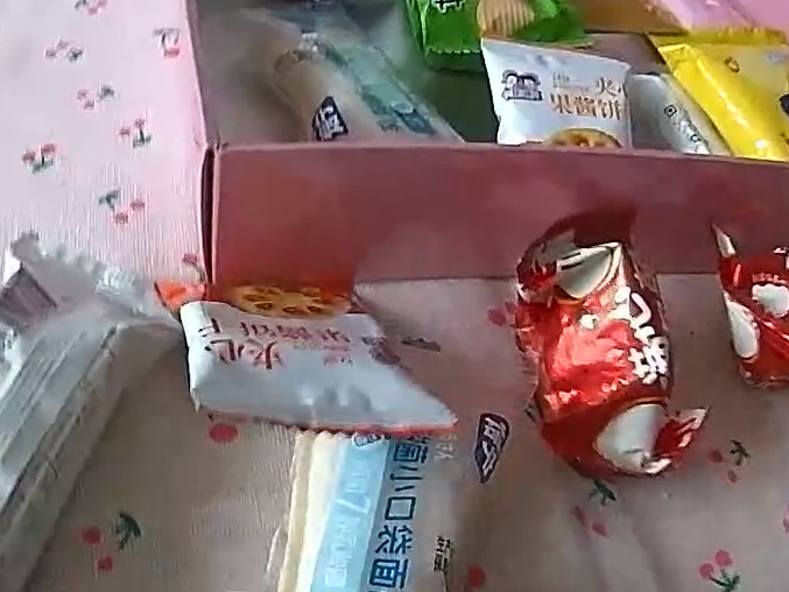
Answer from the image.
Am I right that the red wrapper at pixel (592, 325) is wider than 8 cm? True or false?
False
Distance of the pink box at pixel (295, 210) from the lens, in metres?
0.197 m
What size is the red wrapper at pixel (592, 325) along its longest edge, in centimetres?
6.0 cm
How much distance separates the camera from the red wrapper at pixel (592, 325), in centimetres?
19.4 cm
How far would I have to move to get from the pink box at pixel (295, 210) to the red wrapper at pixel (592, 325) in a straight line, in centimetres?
7.3 cm
